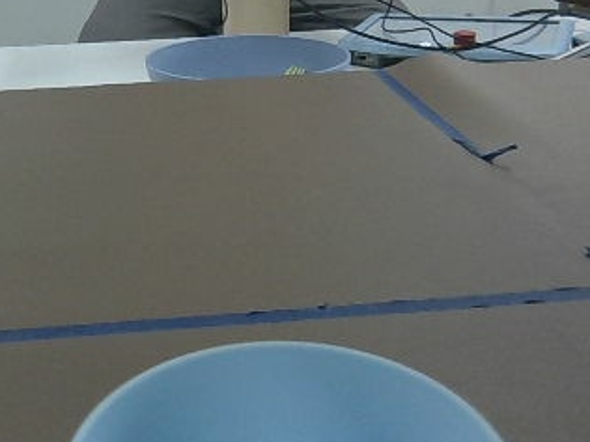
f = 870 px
For the spot at (348, 112) versus the spot at (533, 295), closer to the camera is the spot at (533, 295).
The difference in camera distance, the spot at (340, 96) minus the spot at (572, 271), is 270 mm.
The z-distance from the camera to the spot at (217, 252) is 424 mm.
